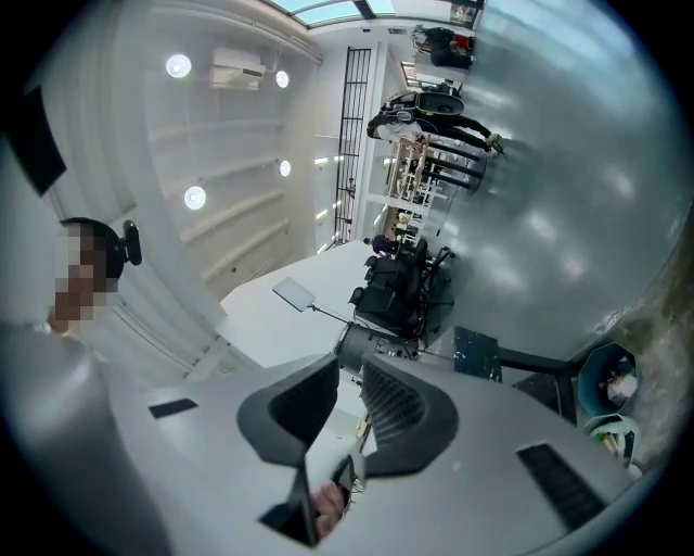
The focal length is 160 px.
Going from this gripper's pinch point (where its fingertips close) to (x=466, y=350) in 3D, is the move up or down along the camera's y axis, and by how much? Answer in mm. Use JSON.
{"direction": "down", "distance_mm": 139}

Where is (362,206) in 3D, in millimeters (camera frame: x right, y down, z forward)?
(605, -2789, 6482)

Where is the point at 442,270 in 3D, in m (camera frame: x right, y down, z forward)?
(1.460, -0.050, 2.315)

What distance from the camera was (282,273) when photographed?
149.13 inches

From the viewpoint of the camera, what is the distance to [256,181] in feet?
17.934

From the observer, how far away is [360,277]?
354.8cm

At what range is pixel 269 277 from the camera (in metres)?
3.533

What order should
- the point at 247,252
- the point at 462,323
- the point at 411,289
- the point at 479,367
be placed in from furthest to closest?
the point at 247,252 > the point at 411,289 > the point at 462,323 > the point at 479,367

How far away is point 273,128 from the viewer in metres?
4.849

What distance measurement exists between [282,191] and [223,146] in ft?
11.346

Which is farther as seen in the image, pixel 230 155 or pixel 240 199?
pixel 240 199

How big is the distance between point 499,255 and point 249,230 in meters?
7.495

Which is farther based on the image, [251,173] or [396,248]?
[251,173]

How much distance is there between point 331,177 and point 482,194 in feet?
23.906

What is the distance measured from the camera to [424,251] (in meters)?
2.203

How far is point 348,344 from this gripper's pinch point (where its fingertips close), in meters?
1.972

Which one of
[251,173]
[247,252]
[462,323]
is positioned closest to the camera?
[462,323]

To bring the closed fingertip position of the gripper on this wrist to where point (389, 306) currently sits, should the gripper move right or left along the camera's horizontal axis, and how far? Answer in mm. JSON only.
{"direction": "right", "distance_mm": 508}

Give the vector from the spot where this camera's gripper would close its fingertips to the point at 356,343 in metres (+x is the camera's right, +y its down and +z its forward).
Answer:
(0.106, 0.800, 1.810)

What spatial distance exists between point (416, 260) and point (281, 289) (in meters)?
1.777

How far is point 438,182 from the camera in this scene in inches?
174.98

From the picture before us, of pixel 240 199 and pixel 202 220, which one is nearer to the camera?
pixel 202 220

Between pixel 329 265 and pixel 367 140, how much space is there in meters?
4.674

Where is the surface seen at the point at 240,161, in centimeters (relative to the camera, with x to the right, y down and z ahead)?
(-375.1, -392.5, 441.3)

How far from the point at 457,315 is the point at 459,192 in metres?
2.286

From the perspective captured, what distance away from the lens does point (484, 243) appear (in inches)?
51.19

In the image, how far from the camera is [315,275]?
3694mm
